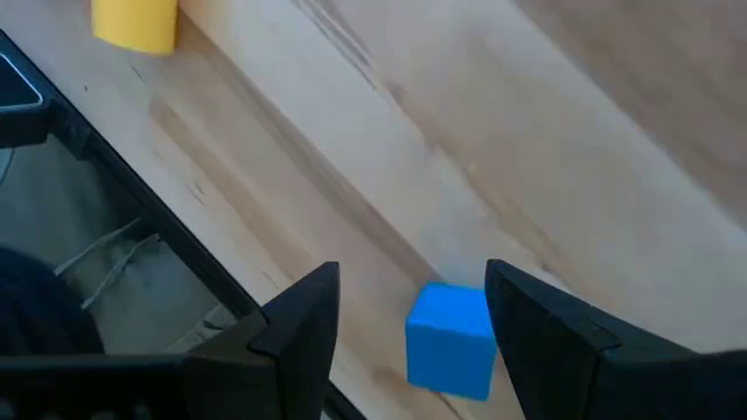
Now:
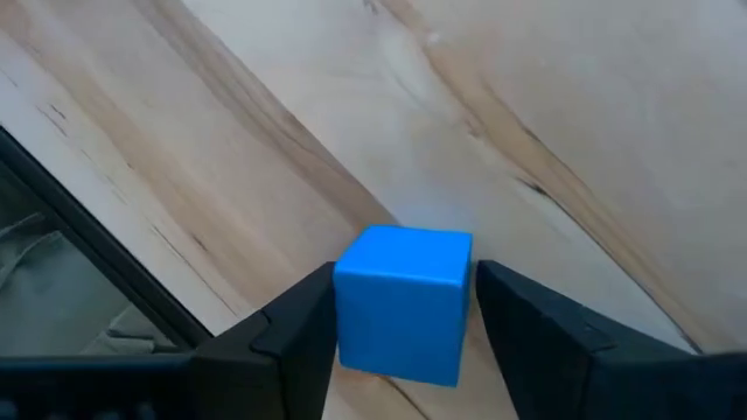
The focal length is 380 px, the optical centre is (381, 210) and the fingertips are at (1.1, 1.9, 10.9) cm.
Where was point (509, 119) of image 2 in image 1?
[524, 220]
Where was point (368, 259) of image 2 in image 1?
[427, 312]
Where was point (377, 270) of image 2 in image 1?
[437, 323]
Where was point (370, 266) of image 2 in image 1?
[432, 320]
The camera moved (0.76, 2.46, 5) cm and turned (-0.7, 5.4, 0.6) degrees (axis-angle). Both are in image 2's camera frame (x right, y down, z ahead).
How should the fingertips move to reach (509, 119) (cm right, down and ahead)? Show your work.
In image 1: (524, 220)
Lens distortion: small
With the camera's turn undone = (524, 220) rotated by (0.7, -5.4, -0.6) degrees = (484, 214)
Disparity in y = 214 - 119 = 95 px
Pixels from centre = 214 - 210 = 4 px
Depth = (focal length * move down - pixels from centre * move ahead) / disparity = (380 * 2.46 - 4 * 5) / 95 = (934.8 - 20) / 95 = 914.8 / 95 = 9.6 cm
Right of the camera = (x - centre x) * depth / focal length = (509 - 381) * 9.6 / 380 = 3.2 cm
Down from the camera = (y - centre y) * depth / focal length = (119 - 210) * 9.6 / 380 = -2.3 cm
From the fingertips = (right, down, depth) - fingertips = (3.2, -2.3, 9.6) - (1.1, 1.9, 10.9) = (2.1, -4.2, -1.3) cm
Between the fingers? no
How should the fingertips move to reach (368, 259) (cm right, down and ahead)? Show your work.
In image 1: (427, 312)
Lens distortion: small
With the camera's turn undone = (427, 312) rotated by (0.7, -5.4, -0.6) degrees = (392, 306)
Disparity in y = 306 - 259 = 47 px
Pixels from centre = 306 - 210 = 96 px
Depth = (focal length * move down - pixels from centre * move ahead) / disparity = (380 * 2.46 - 96 * 5) / 47 = (934.8 - 480) / 47 = 454.8 / 47 = 9.7 cm
Right of the camera = (x - centre x) * depth / focal length = (368 - 381) * 9.7 / 380 = -0.3 cm
Down from the camera = (y - centre y) * depth / focal length = (259 - 210) * 9.7 / 380 = 1.3 cm
From the fingertips = (right, down, depth) - fingertips = (-0.3, 1.3, 9.7) - (1.1, 1.9, 10.9) = (-1.4, -0.6, -1.2) cm
Between the fingers? yes
